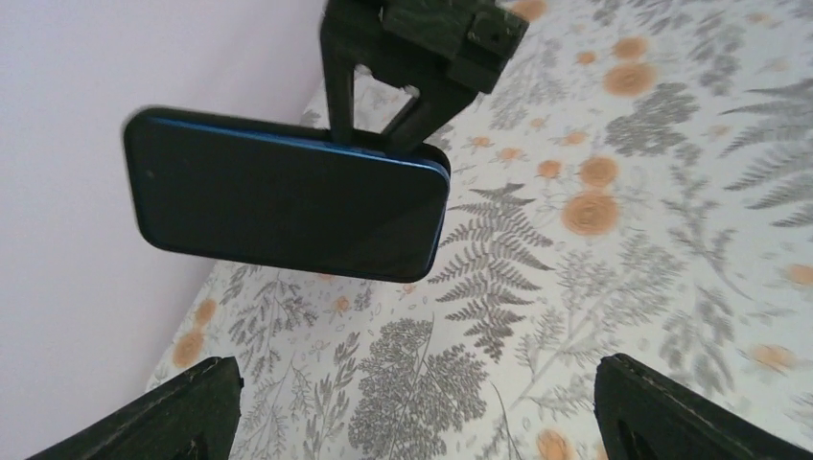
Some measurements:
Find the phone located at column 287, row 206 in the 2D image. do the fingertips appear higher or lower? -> Lower.
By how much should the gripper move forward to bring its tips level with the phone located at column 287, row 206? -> 11 cm.
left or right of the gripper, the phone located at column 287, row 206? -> Left.
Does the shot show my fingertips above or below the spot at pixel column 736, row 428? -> Above.
